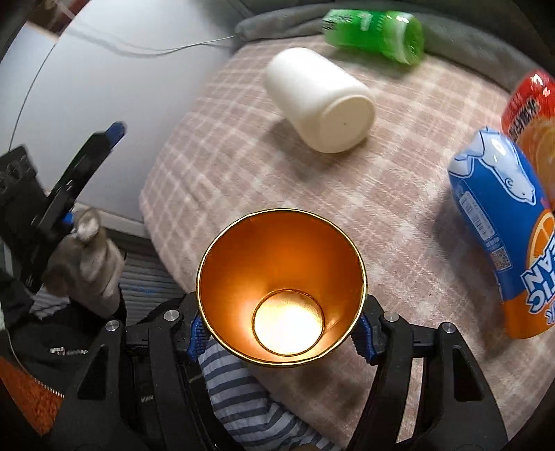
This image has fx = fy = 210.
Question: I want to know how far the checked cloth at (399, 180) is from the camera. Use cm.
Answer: 14.3 cm.

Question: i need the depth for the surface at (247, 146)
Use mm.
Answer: Depth: 235 mm.

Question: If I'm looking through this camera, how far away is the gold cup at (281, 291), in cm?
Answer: I'd say 12.7 cm.

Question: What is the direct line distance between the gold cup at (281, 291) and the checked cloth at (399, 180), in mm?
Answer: approx 118 mm

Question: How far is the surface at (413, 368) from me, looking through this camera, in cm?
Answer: Close to 9.7 cm.

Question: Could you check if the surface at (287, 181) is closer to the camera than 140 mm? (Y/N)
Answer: N

